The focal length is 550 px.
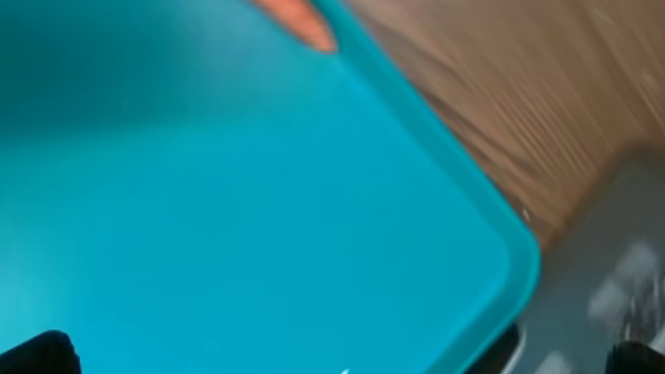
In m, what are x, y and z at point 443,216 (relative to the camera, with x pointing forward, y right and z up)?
(0.364, 0.073, -0.019)

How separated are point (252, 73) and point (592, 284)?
0.904 feet

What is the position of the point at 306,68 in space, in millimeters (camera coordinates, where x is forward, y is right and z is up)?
(289, -13, 62)

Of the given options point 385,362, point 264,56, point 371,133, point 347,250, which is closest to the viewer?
point 264,56

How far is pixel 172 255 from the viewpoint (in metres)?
0.301

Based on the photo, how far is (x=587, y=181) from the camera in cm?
41.1

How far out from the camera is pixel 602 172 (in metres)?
0.414

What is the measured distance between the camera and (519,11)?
0.330 metres

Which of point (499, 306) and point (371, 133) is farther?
point (499, 306)

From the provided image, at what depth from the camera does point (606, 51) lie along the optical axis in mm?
369

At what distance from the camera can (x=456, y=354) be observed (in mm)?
411

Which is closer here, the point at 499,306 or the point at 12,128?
the point at 12,128

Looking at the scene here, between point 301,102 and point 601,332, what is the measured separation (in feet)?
0.827

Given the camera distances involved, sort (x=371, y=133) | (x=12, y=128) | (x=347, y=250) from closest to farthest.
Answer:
(x=12, y=128), (x=371, y=133), (x=347, y=250)

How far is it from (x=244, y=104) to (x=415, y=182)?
0.121m

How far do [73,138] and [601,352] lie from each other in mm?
341

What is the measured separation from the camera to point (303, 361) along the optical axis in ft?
1.195

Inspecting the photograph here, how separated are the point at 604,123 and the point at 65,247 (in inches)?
14.13

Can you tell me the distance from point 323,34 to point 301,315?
175mm

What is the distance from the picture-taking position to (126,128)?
266 millimetres

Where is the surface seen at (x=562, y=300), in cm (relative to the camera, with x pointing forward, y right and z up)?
(39.4, 16.4, -8.1)

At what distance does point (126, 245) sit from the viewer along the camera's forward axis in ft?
0.947

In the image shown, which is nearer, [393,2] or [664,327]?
[393,2]
